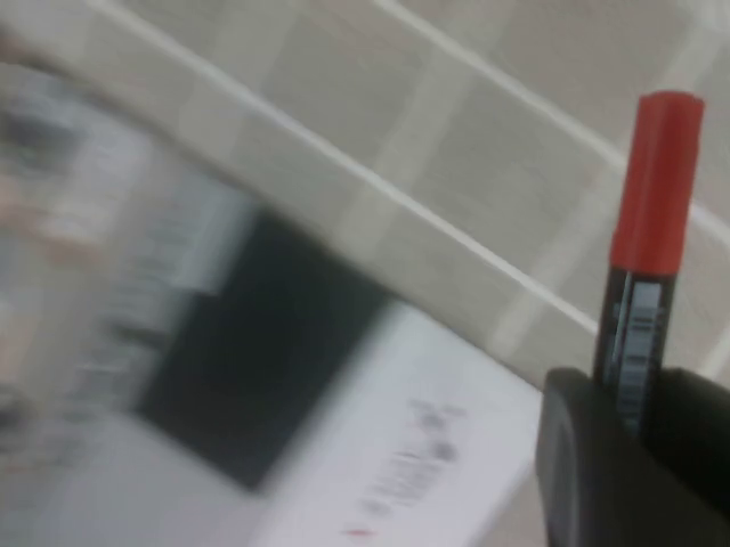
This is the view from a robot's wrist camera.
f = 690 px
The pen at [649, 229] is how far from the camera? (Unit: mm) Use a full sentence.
In this image, the depth of the pen at [649, 229] is roughly 103 mm.
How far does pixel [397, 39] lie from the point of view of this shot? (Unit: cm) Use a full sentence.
Pixel [397, 39] appears at a camera distance of 19 cm.
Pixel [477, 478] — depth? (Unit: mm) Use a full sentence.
The camera is separated from pixel [477, 478] by 206 mm.
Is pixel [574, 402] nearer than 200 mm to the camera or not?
yes
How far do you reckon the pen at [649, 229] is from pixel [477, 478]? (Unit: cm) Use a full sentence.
Going straight from the pen at [649, 229] to pixel [477, 478] covers 12 cm.
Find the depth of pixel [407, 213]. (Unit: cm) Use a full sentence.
The range from the camera to pixel [407, 213] is 19 cm.
